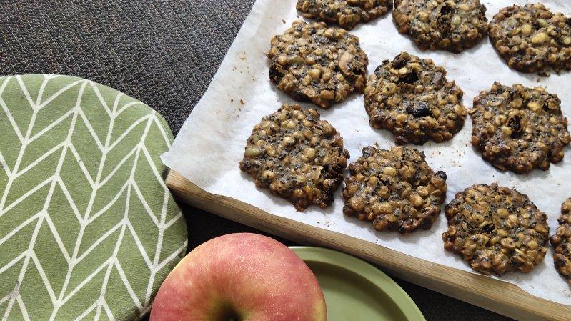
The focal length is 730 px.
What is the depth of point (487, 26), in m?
0.471
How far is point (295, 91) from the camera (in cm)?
44.3
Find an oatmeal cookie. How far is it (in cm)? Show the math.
Location: (296, 156)
Endpoints: (256, 125), (336, 189)
Size in pixels = sqrt((336 - 256)**2 + (189 - 125)**2) = 102 px
Real size ~ 5.9 cm
Depth = focal length * real size / size in pixels = 730 * 5.9 / 102 = 42.2 cm
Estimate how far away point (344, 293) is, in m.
0.409
